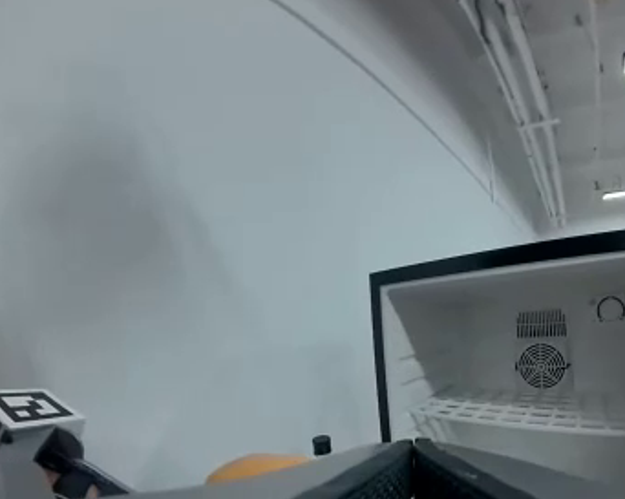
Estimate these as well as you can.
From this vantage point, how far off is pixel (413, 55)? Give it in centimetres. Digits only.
136

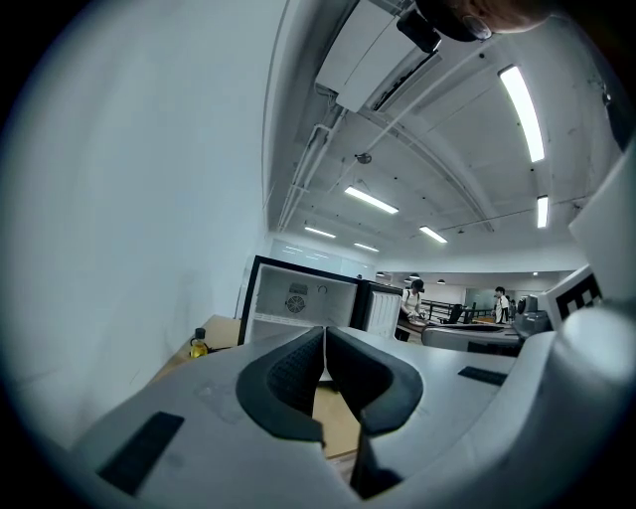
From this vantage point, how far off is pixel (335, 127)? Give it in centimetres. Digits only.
132

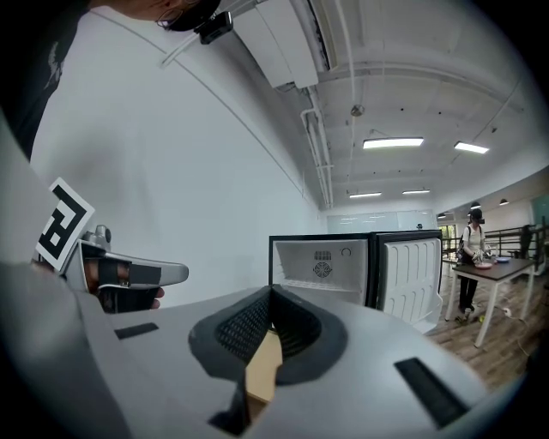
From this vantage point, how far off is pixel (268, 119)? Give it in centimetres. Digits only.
129

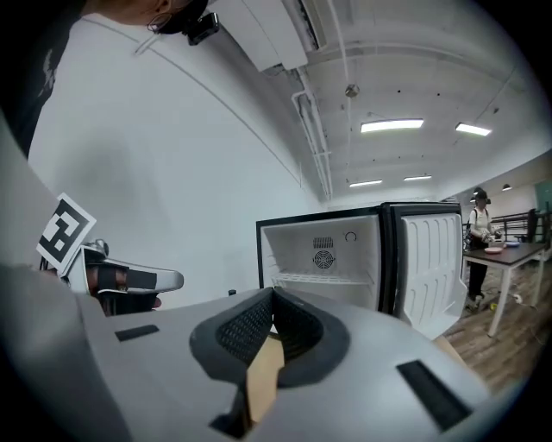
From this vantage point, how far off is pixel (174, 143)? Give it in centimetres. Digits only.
43

